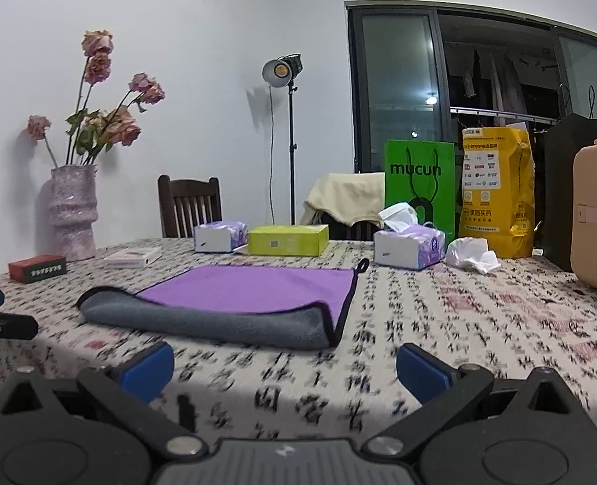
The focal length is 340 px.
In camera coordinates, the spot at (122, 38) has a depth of 94 cm.
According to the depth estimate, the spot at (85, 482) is 4 cm from the camera.
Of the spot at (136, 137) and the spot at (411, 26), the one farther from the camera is the spot at (411, 26).
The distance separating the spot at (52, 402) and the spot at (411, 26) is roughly 274 cm.
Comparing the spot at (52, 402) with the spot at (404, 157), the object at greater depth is the spot at (404, 157).
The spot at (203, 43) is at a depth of 145 cm.
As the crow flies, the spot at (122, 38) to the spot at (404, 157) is 102 cm.
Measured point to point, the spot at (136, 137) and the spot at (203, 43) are 104 cm apart.
